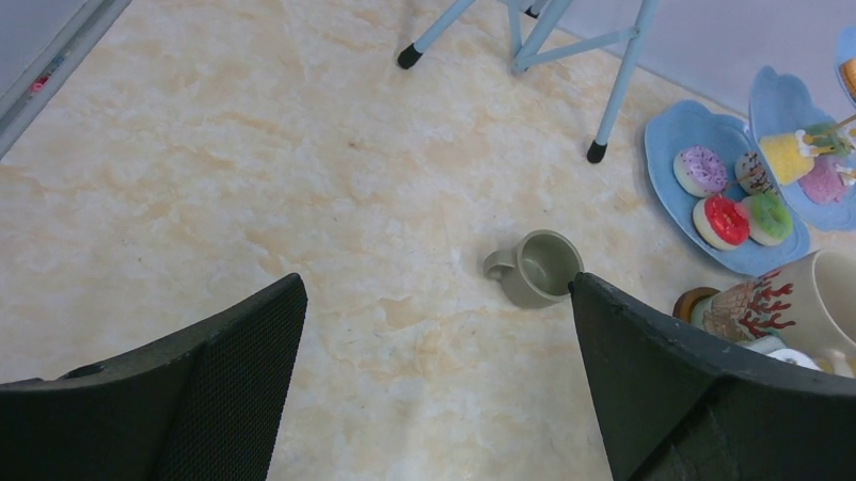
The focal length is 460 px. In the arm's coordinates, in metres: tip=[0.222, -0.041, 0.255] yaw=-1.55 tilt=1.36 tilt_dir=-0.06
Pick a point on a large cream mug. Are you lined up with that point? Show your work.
Large cream mug: at (812, 304)
Where the gripper would land if lowered straight down: (331, 388)
Gap right in the image ≈ 0.357 m
Gap up in the image ≈ 0.061 m
Image right, in the arm's axes = (cos(yaw), sin(yaw)) = (cos(-1.55), sin(-1.55)) = (0.021, -1.000)
Image up, in the arm's axes = (-sin(yaw), cos(yaw)) = (1.000, 0.021)
Move = gap right × image right + gap up × image up = 0.357 × (0.021, -1.000) + 0.061 × (1.000, 0.021) = (0.068, -0.356) m
Target = tip + move = (0.222, -0.041) + (0.068, -0.356) = (0.290, -0.397) m
Distance to move = √(0.068² + (-0.356)²) = 0.362 m
Lined up (within 0.02 m)? 0.362 ≥ 0.02, so no
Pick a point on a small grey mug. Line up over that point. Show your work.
Small grey mug: at (542, 256)
Where the gripper would land if lowered straight down: (331, 388)
Gap right in the image ≈ 0.184 m
Gap up in the image ≈ 0.126 m
Image right, in the arm's axes = (cos(yaw), sin(yaw)) = (cos(-1.55), sin(-1.55)) = (0.021, -1.000)
Image up, in the arm's axes = (-sin(yaw), cos(yaw)) = (1.000, 0.021)
Move = gap right × image right + gap up × image up = 0.184 × (0.021, -1.000) + 0.126 × (1.000, 0.021) = (0.130, -0.181) m
Target = tip + move = (0.222, -0.041) + (0.130, -0.181) = (0.352, -0.222) m
Distance to move = √(0.130² + (-0.181)²) = 0.223 m
Lined up to begin with (within 0.02 m)? 0.223 ≥ 0.02, so no
